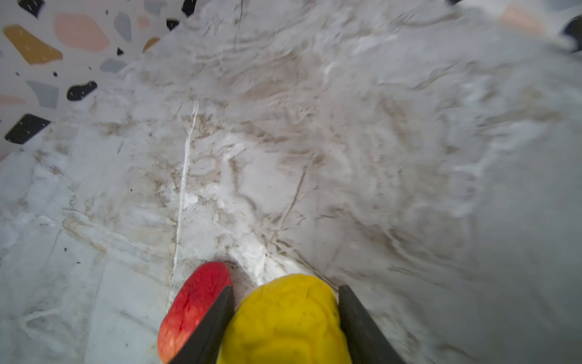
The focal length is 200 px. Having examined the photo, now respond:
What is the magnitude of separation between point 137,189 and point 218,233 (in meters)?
0.121

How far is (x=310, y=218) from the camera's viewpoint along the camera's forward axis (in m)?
0.212

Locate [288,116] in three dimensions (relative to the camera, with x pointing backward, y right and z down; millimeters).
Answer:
(-259, 1, -75)

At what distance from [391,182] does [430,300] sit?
0.341 ft

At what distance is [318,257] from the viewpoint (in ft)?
0.653

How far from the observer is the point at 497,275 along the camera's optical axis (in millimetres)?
177

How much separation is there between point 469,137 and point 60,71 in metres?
0.592

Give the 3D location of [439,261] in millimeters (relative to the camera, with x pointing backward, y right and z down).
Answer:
(-186, 139, 70)

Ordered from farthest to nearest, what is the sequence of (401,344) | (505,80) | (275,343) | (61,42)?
(61,42), (505,80), (401,344), (275,343)

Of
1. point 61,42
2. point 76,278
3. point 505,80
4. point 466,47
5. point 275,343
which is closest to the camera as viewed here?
point 275,343

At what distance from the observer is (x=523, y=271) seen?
176 mm

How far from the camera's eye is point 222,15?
0.342 m

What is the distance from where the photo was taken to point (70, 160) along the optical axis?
0.276m

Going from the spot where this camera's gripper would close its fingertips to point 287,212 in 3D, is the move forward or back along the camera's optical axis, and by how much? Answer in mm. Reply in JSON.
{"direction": "forward", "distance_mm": 123}

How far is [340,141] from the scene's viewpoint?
0.781 feet

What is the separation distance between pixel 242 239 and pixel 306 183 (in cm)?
8.8

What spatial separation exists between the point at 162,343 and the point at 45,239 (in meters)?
0.219

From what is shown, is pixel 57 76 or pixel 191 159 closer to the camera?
pixel 191 159

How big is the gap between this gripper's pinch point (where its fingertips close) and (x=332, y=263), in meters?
0.113

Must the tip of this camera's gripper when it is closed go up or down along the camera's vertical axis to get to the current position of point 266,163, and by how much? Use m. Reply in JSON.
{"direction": "up", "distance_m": 0.068}

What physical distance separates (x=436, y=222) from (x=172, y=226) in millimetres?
273

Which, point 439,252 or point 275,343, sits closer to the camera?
point 275,343

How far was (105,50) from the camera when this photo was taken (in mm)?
355

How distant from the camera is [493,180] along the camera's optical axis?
204mm

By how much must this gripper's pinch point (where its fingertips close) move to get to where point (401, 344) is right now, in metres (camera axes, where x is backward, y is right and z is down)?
(-0.075, 0.096, 0.077)

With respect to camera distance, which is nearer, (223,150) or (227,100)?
(223,150)

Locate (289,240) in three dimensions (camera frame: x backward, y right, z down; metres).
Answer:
(-0.207, 0.002, 0.057)
